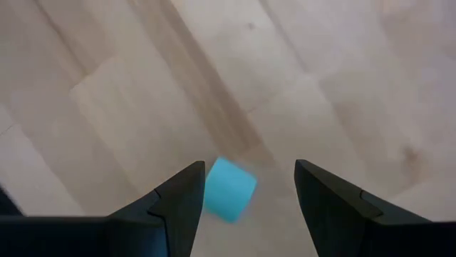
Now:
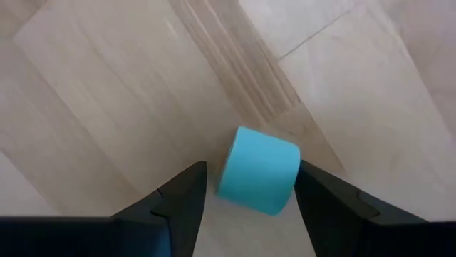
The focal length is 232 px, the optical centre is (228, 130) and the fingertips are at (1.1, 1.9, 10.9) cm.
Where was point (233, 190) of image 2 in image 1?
[210, 200]
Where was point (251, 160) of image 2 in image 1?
[222, 179]
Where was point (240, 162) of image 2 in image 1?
[215, 180]
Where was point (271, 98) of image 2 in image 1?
[241, 137]
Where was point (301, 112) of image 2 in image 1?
[262, 148]
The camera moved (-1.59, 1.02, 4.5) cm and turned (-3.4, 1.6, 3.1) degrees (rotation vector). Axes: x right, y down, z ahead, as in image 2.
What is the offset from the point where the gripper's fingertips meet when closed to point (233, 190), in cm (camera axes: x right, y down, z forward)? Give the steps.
Match in image 1: (210, 200)
Lens distortion: small
Corrected for the turn = (210, 200) rotated by (3.4, -1.6, -3.1) degrees = (207, 186)
Parallax in x = 207 - 233 = -26 px
Pixels from centre = 207 - 228 = -21 px
Depth = (focal length * move right - pixels from centre * move ahead) / parallax = (232 * (-1.59) - (-21) * 4.5) / (-26) = (-368.88 - (-94.5)) / (-26) = -274.38 / (-26) = 10.6 cm
Right of the camera = (x - centre x) * depth / focal length = (233 - 228) * 10.6 / 232 = 0.2 cm
Down from the camera = (y - centre y) * depth / focal length = (190 - 130) * 10.6 / 232 = 2.7 cm
Offset = (right, down, depth) - fingertips = (0.2, 2.7, 10.6) - (1.1, 1.9, 10.9) = (-0.9, 0.8, -0.3) cm
Between the fingers? yes
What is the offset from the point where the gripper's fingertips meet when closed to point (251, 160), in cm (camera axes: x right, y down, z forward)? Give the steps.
Match in image 1: (222, 179)
Lens distortion: small
Corrected for the turn = (222, 179) rotated by (3.4, -1.6, -3.1) degrees = (218, 165)
Parallax in x = 218 - 251 = -33 px
Pixels from centre = 218 - 228 = -10 px
Depth = (focal length * move right - pixels from centre * move ahead) / parallax = (232 * (-1.59) - (-10) * 4.5) / (-33) = (-368.88 - (-45)) / (-33) = -323.88 / (-33) = 9.8 cm
Right of the camera = (x - centre x) * depth / focal length = (251 - 228) * 9.8 / 232 = 1.0 cm
Down from the camera = (y - centre y) * depth / focal length = (160 - 130) * 9.8 / 232 = 1.3 cm
Offset = (right, down, depth) - fingertips = (1.0, 1.3, 9.8) - (1.1, 1.9, 10.9) = (-0.1, -0.6, -1.1) cm
Between the fingers? yes
